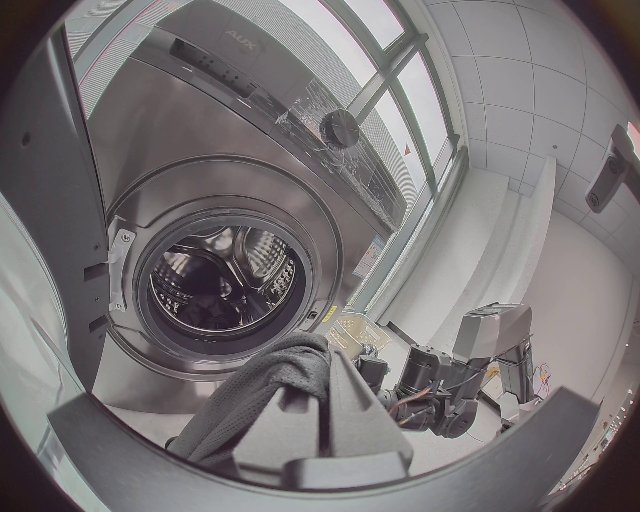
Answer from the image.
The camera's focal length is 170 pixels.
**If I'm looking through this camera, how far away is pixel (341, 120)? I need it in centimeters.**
Roughly 20.7 cm.

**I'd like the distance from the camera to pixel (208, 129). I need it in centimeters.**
Roughly 14.4 cm.

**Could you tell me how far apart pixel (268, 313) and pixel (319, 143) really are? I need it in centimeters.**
Roughly 39.2 cm.

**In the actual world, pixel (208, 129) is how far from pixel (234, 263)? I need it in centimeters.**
Roughly 45.4 cm.

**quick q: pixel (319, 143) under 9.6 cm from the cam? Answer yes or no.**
No.

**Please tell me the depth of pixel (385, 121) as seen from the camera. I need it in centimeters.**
Roughly 111.7 cm.

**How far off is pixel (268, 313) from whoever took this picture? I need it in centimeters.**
Roughly 42.4 cm.

